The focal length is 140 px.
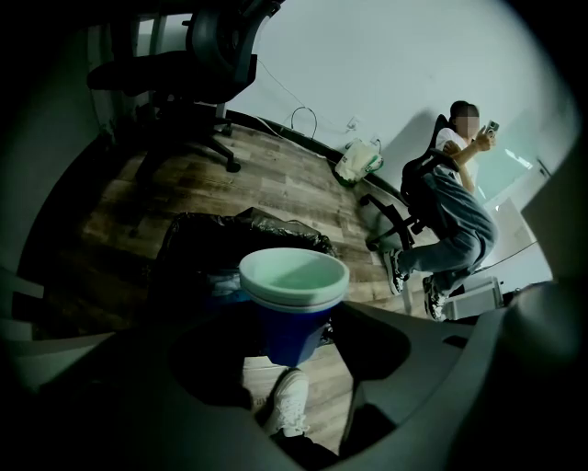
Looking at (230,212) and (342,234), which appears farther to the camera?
(342,234)

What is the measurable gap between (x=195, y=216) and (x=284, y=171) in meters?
0.704

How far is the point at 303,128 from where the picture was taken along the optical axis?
89.3cm

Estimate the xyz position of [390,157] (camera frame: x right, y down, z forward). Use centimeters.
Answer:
(93.1, -74.8, 107.4)

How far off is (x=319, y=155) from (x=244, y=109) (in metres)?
0.681

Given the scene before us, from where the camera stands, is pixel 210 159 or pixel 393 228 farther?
pixel 393 228

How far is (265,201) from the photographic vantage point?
62.3 cm

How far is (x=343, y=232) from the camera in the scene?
30.21 inches

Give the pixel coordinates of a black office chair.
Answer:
(197, 63)

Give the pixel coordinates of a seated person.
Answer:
[450,192]

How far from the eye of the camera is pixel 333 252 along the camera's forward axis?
259 mm

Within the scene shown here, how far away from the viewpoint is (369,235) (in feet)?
2.899

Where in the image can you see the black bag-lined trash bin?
[216,247]

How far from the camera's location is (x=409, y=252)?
67.9 centimetres

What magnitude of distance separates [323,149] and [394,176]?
34.61 inches

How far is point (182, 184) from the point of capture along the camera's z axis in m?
0.477

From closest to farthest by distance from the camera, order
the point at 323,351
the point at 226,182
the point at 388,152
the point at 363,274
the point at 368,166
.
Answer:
the point at 323,351 → the point at 226,182 → the point at 363,274 → the point at 368,166 → the point at 388,152

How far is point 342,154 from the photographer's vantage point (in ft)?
3.568

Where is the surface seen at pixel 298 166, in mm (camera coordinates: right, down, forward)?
(26, -464, 870)

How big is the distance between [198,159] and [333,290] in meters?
0.810
